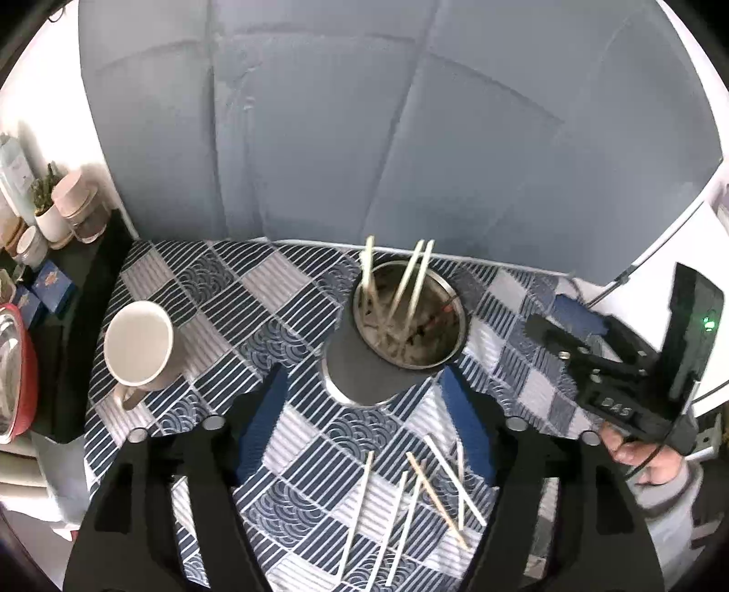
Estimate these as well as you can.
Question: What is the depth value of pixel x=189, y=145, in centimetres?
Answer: Approximately 24.6 cm.

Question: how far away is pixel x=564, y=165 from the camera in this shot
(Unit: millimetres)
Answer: Approximately 289 mm.

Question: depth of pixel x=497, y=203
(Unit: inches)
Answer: It's roughly 14.3 in from the lens.

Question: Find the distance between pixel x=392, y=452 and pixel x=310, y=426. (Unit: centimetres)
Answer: They're about 10.7 cm apart.

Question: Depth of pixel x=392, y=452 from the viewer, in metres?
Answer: Around 0.308 m.

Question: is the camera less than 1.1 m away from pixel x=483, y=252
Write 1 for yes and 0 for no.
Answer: 1

